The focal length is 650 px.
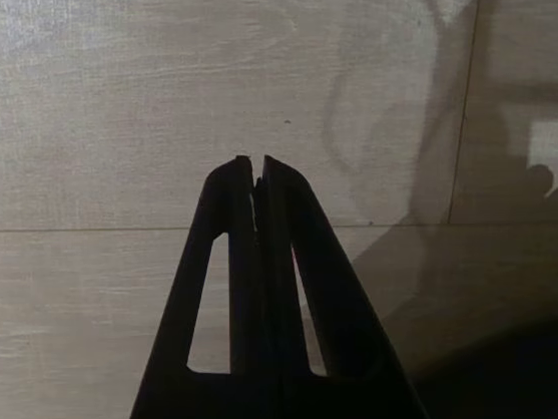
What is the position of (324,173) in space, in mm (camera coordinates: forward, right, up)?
(458, 30, 25)

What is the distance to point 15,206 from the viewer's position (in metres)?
0.444

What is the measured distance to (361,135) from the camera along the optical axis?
17.71 inches

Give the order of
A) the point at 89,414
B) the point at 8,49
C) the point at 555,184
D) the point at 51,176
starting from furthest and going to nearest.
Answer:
the point at 89,414, the point at 555,184, the point at 51,176, the point at 8,49

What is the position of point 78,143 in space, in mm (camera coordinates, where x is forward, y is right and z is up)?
(431, -136, 45)

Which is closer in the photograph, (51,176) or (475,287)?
(51,176)

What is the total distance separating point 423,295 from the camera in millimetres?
504

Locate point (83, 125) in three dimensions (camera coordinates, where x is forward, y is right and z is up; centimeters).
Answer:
(42.7, -13.2, 5.7)

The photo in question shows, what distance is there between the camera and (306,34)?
41.9cm

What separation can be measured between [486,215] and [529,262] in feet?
0.174

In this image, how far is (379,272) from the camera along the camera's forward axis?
49.3 centimetres

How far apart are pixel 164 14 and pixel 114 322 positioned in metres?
0.232

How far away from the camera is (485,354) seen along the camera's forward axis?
529 millimetres

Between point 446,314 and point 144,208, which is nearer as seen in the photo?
point 144,208

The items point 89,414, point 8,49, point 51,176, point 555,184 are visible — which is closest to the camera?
point 8,49

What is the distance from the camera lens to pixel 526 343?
524 mm

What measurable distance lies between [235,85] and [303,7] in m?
0.064

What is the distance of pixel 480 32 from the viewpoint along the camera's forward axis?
43.1cm

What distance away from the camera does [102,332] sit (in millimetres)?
491

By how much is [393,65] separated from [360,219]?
109 mm

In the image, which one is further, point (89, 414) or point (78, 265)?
point (89, 414)

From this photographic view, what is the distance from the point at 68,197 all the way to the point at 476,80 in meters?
0.286

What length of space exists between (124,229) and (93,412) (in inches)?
6.69
